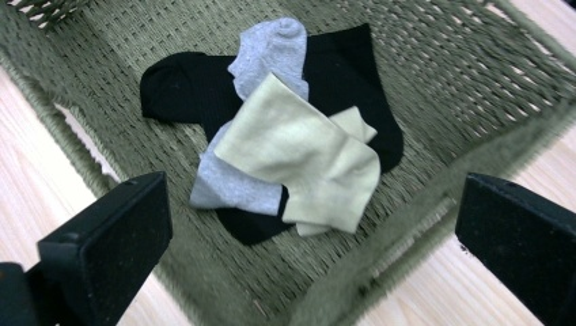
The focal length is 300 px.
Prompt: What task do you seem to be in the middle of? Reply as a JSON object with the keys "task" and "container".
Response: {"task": "sorting or picking up socks", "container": "green woven basket"}

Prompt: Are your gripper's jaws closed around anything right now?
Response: No, they're open and empty.

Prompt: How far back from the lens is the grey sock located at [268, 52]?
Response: Around 27.8 centimetres.

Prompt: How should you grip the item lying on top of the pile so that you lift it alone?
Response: Pinch a raised fold gently, then lift slowly.

